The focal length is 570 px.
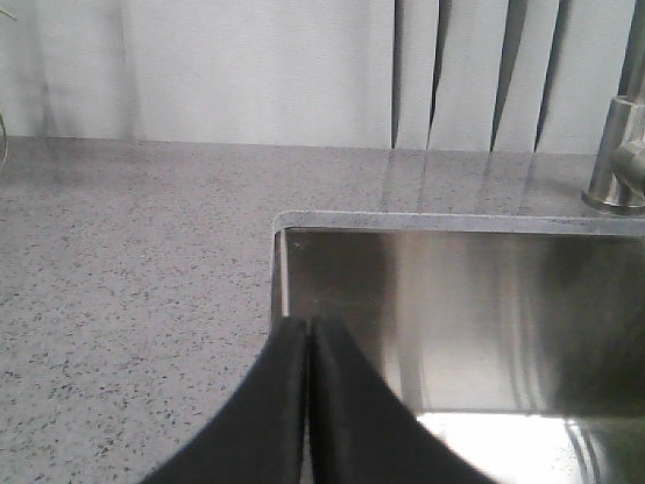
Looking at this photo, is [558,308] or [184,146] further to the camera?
[184,146]

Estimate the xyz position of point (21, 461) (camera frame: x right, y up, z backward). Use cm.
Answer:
(-12.3, -8.9, -23.9)

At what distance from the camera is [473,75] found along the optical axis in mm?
606

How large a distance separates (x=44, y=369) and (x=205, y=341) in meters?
0.079

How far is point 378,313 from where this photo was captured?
0.511 meters

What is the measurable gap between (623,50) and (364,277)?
0.368 metres

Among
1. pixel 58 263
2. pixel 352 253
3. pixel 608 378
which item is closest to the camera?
pixel 58 263

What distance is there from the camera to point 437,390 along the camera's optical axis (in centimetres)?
54.4

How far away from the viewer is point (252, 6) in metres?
0.571

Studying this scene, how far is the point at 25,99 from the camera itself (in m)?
0.599

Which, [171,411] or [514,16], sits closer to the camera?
[171,411]

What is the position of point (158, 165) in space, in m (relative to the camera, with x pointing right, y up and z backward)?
(-0.160, 0.074, -0.558)

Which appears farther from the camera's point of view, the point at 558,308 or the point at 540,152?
the point at 540,152

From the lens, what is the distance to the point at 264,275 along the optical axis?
383mm

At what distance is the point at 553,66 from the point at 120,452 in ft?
1.818

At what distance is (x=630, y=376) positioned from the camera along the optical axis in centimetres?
54.9

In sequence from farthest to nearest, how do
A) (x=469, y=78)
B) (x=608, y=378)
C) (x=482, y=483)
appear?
(x=469, y=78)
(x=608, y=378)
(x=482, y=483)

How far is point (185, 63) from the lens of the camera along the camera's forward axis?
0.591m

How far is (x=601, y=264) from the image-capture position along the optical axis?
19.92 inches

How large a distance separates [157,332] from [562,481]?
0.382m

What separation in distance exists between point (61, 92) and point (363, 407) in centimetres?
61.3

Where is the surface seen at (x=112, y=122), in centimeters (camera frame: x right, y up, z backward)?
(-22.7, 12.9, -61.5)

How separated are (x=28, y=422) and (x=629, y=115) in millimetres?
469
